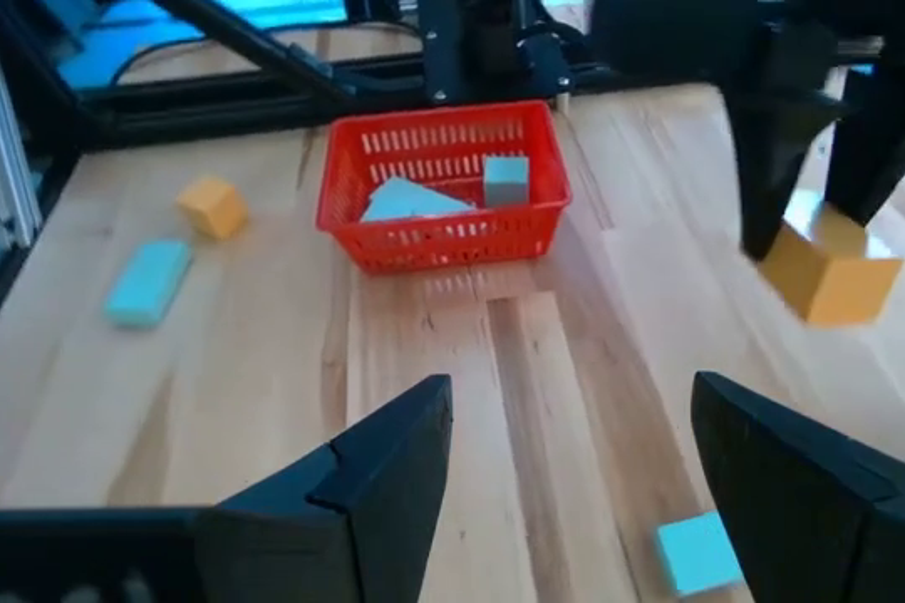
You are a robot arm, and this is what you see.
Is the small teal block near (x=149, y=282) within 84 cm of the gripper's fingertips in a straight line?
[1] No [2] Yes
[2]
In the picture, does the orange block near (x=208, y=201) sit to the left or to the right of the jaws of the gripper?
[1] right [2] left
[2]
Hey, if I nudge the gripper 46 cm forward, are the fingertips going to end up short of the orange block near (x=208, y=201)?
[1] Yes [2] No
[2]
